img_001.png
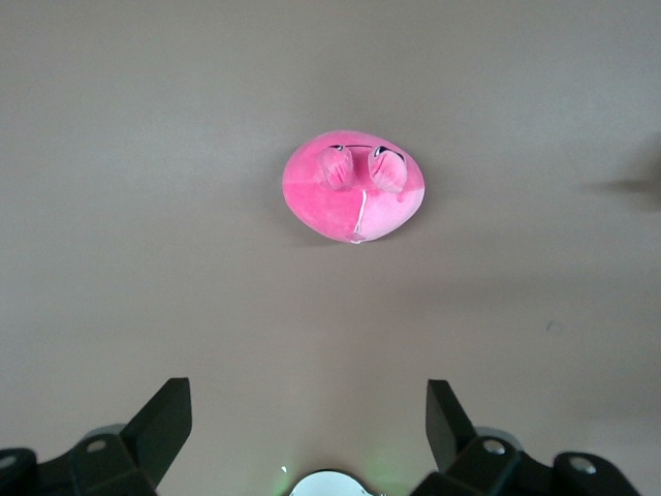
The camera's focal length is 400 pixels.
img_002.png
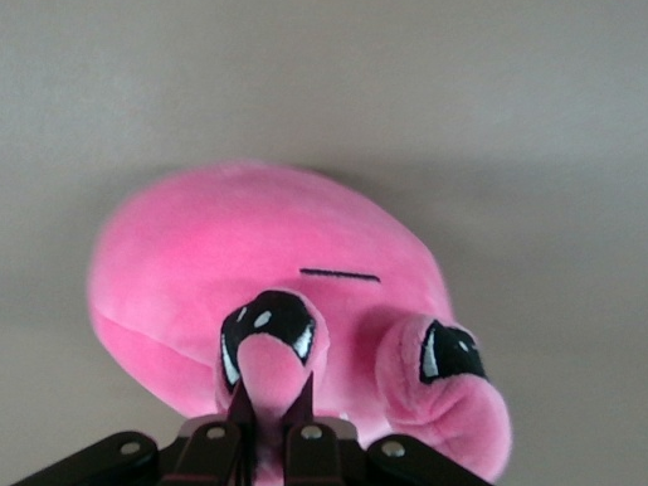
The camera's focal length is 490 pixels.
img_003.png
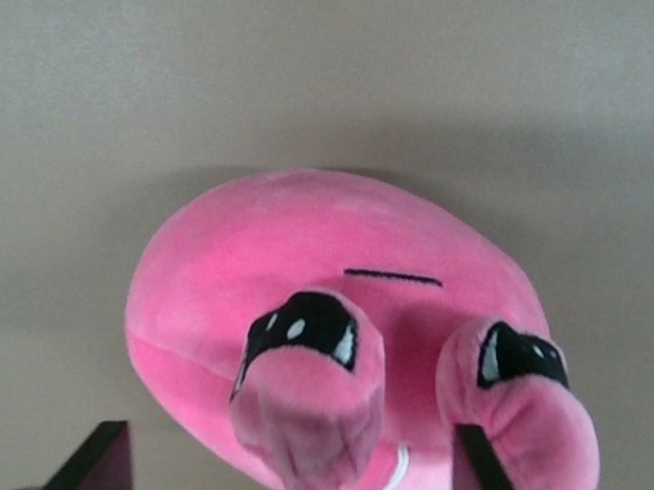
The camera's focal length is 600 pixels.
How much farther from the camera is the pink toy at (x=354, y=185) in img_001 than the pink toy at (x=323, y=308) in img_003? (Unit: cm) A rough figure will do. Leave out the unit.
31
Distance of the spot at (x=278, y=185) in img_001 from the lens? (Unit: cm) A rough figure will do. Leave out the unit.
63
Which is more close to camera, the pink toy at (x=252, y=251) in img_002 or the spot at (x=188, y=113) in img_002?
pink toy at (x=252, y=251) in img_002
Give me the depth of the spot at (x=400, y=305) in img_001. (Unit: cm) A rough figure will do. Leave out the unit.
65
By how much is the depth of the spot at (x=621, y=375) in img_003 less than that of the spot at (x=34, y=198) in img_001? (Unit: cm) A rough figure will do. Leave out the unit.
27
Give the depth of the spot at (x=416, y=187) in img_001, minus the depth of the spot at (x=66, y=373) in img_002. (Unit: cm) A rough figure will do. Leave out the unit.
20
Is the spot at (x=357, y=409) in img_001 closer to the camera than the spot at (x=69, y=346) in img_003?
nope
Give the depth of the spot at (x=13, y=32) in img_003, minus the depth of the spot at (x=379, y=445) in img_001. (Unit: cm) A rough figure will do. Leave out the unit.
-41
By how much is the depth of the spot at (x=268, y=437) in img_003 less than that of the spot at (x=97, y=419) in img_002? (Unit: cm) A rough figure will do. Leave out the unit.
18
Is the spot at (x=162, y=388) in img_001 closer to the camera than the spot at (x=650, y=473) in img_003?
yep
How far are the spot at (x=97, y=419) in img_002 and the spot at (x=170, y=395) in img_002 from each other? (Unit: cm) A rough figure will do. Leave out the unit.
15
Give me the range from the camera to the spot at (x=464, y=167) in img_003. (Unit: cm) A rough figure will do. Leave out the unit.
33
